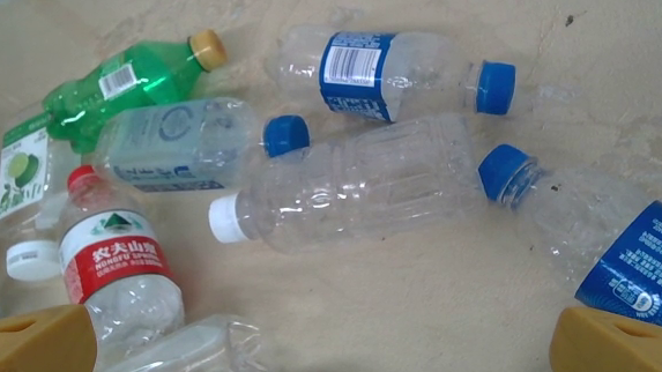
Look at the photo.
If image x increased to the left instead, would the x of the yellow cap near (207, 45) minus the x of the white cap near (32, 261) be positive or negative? negative
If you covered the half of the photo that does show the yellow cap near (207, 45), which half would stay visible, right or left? right
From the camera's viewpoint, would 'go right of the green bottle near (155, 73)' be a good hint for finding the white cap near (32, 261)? no
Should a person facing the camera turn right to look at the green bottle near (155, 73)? yes
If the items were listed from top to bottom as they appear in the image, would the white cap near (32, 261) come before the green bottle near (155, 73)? no
